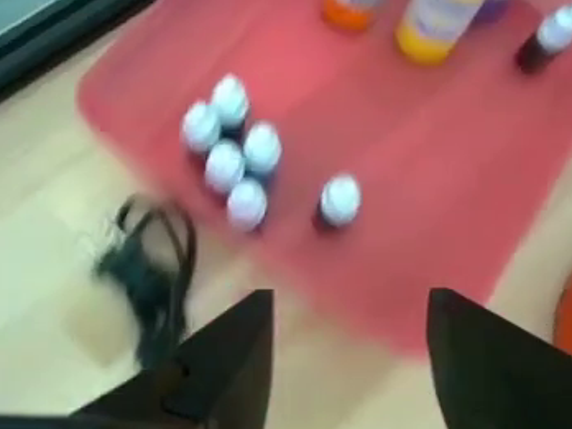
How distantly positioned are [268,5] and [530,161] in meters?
0.18

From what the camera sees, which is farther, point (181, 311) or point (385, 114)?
point (385, 114)

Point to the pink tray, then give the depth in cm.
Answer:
[449,252], 28.1 cm

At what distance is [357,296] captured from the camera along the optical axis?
268 mm

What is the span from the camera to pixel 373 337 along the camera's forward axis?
26.3 cm

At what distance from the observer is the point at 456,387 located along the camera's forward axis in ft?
0.29

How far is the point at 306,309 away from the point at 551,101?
19.7 cm

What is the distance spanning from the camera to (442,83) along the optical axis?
312 millimetres

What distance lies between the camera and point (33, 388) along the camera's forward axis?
0.783 feet

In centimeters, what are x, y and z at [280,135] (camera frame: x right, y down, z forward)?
(-0.3, -4.3, 28.9)

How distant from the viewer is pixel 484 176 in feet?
0.98

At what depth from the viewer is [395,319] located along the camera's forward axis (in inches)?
10.51

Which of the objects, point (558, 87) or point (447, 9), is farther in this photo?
point (558, 87)

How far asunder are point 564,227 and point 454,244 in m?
0.07

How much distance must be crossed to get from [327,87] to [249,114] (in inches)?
1.90

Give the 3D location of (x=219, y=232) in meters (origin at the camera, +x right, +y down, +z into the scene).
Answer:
(-0.034, 0.009, 0.270)

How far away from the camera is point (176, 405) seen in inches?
2.51
